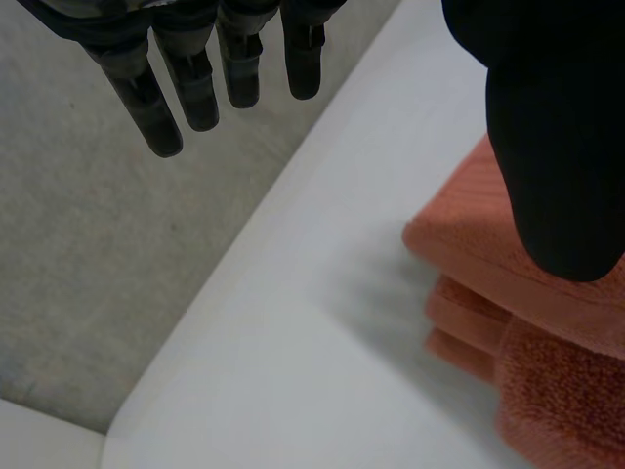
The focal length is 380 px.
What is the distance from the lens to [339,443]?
0.212 m

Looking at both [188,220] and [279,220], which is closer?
[279,220]

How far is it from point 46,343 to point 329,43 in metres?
0.695

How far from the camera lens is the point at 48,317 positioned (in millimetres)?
597

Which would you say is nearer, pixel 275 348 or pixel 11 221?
pixel 275 348

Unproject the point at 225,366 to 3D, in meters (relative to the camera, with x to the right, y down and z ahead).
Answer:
(-0.091, 0.133, 0.393)

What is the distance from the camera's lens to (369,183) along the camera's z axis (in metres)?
0.369

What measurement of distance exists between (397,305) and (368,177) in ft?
0.560

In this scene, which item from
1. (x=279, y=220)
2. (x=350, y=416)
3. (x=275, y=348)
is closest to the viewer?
(x=350, y=416)

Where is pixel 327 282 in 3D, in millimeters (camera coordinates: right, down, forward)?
(12, 38, 325)

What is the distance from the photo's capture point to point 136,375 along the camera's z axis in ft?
2.159

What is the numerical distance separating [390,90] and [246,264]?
0.975ft

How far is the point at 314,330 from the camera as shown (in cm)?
29.9

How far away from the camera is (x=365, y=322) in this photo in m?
0.256

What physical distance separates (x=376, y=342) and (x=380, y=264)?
0.207ft

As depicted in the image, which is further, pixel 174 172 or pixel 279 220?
pixel 174 172

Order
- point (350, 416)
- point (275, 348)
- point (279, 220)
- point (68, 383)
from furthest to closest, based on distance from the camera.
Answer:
point (68, 383) > point (279, 220) > point (275, 348) > point (350, 416)

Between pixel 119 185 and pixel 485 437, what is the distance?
61.0 cm

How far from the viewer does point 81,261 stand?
602 mm

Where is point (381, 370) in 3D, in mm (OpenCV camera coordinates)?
(39, 77, 220)

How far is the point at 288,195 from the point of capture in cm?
57.1

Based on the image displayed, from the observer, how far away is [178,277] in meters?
0.660

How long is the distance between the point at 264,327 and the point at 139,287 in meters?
0.361
